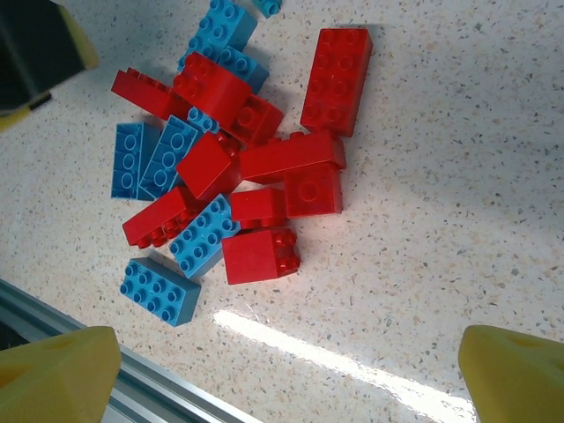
Query: Pushing the lone blue brick near (x=159, y=292) from its left side in the image, would it travel toward the edge or the middle of the photo?
Result: the middle
Query: Would a gripper entering from the right border of the photo reach the lone blue brick near (x=159, y=292) sooner than one entering from the left border?
Result: no
Query: With pixel rows counted downward from the top edge, which has the smaller row number, the lone blue brick near (x=159, y=292) or the red two-by-four?
Result: the red two-by-four
